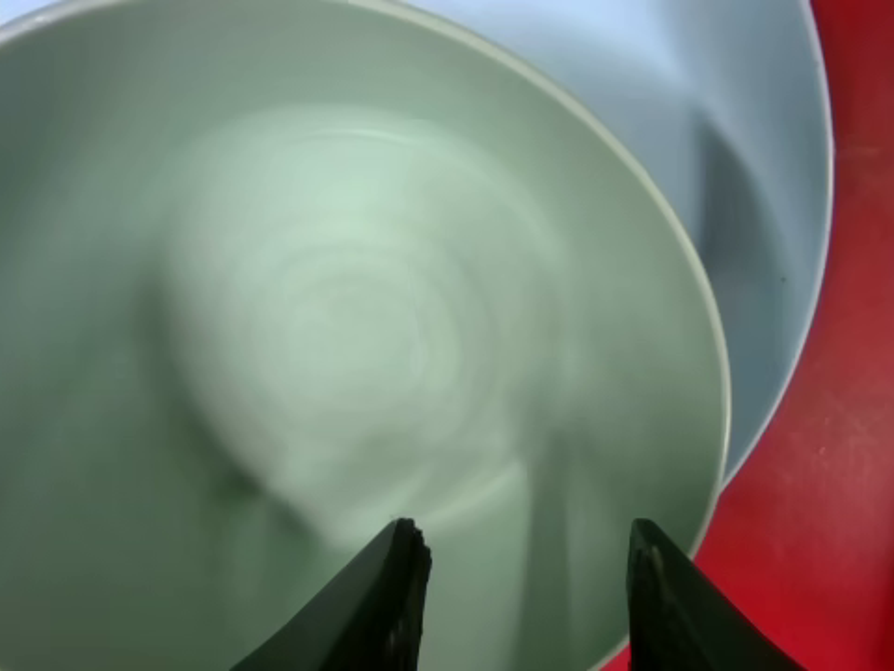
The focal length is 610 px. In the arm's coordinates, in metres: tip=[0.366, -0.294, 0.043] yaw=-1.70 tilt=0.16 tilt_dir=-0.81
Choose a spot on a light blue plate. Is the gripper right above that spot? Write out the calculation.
Light blue plate: pixel (751, 187)
Where the gripper would land: (505, 426)
Offset right in the picture ≈ 0.049 m
Offset up in the picture ≈ 0.053 m
Picture right, in the arm's axes = (cos(yaw), sin(yaw)) = (cos(-1.70), sin(-1.70)) = (-0.129, -0.992)
Picture up, in the arm's axes = (-sin(yaw), cos(yaw)) = (0.992, -0.129)
Move = offset right × picture right + offset up × picture up = 0.049 × (-0.129, -0.992) + 0.053 × (0.992, -0.129) = (0.046, -0.055) m
New position = tip + move = (0.366, -0.294) + (0.046, -0.055) = (0.412, -0.349) m
Distance to move = √(0.046² + (-0.055)²) = 0.072 m
Lined up (within 0.02 m)? 0.072 ≥ 0.02, so no
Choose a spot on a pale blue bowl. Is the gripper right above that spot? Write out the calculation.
Pale blue bowl: pixel (304, 336)
Where the gripper would land: (505, 426)
Offset right in the picture ≈ -0.043 m
Offset up in the picture ≈ 0.020 m
Picture right, in the arm's axes = (cos(yaw), sin(yaw)) = (cos(-1.70), sin(-1.70)) = (-0.129, -0.992)
Picture up, in the arm's axes = (-sin(yaw), cos(yaw)) = (0.992, -0.129)
Move = offset right × picture right + offset up × picture up = -0.043 × (-0.129, -0.992) + 0.020 × (0.992, -0.129) = (0.025, 0.040) m
New position = tip + move = (0.366, -0.294) + (0.025, 0.040) = (0.391, -0.254) m
Distance to move = √(0.025² + 0.040²) = 0.047 m
Lined up (within 0.02 m)? 0.047 ≥ 0.02, so no
